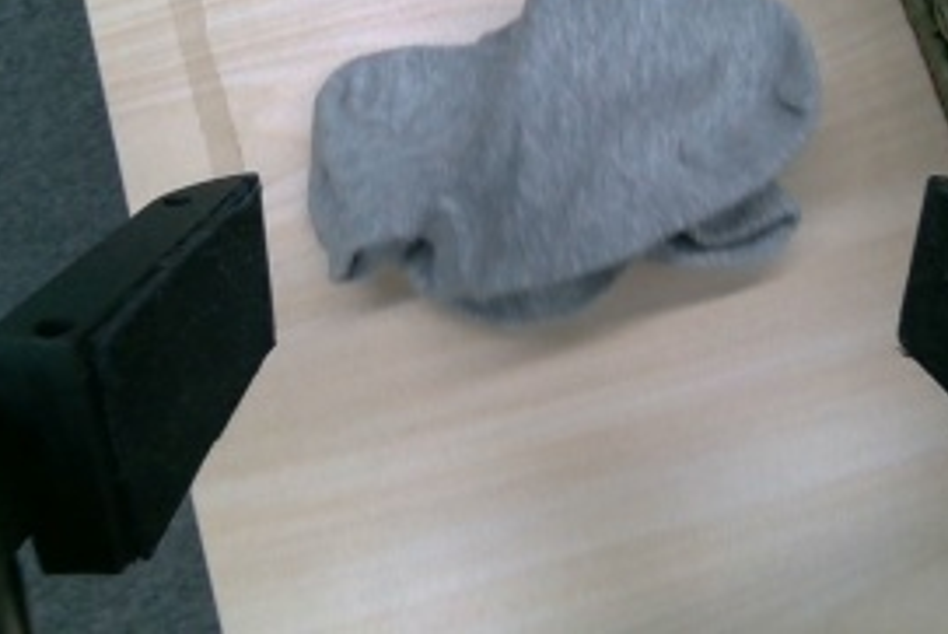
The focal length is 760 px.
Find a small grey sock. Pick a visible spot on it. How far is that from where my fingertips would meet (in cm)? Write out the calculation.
Where the fingertips would meet: pixel (603, 227), depth ≈ 11.2 cm
Small grey sock: pixel (568, 148), depth ≈ 20.1 cm
Forward = object depth - fingertip depth = 20.1 - 11.2 = 8.9 cm
Right of the fingertips ≈ -0.1 cm
Down from the fingertips ≈ -1.9 cm
Distance = √(forward² + right² + down²) = √(8.9² + (-0.1)² + (-1.9)²) = 9.1 cm
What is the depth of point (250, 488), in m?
0.213
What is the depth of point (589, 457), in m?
0.209
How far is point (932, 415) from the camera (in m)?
0.205
